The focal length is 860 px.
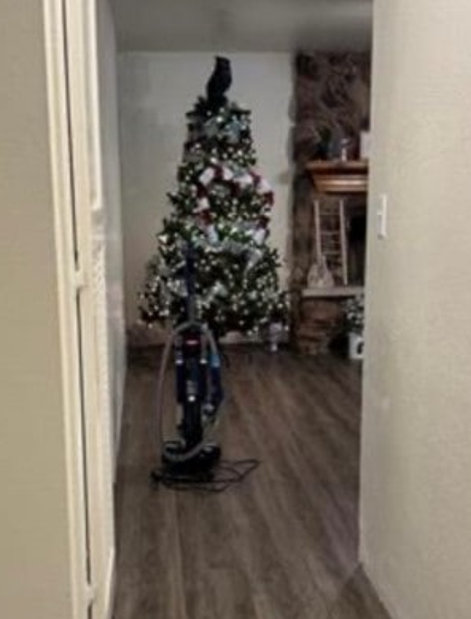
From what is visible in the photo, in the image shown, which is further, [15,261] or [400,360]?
[400,360]

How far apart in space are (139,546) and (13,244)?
177 centimetres

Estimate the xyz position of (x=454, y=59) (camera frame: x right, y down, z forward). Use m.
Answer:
(0.51, -0.58, 2.08)

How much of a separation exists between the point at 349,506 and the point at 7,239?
7.41 feet

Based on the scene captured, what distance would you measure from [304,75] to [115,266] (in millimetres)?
3260

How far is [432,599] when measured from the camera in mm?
2234

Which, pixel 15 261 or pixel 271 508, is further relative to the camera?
pixel 271 508

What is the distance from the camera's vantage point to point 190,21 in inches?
221

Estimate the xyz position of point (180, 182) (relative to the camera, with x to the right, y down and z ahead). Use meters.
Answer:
(-0.42, -0.95, 6.56)

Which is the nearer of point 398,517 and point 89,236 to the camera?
point 89,236

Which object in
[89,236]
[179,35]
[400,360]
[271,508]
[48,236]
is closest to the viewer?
[48,236]

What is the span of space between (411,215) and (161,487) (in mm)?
1868

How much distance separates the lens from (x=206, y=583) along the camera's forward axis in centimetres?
286

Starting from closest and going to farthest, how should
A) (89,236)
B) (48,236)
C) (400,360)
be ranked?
1. (48,236)
2. (89,236)
3. (400,360)

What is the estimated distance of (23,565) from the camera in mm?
1807

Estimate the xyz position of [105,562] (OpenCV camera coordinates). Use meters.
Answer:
(-0.36, 0.70, 2.34)

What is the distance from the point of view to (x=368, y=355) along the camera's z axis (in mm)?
2856

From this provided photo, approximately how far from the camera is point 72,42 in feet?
6.45

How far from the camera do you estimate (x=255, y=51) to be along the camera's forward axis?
6.95m

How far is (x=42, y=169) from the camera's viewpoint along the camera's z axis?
1698 mm

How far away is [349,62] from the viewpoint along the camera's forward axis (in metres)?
6.98

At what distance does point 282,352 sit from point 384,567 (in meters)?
4.14

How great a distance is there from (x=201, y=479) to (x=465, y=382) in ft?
6.71
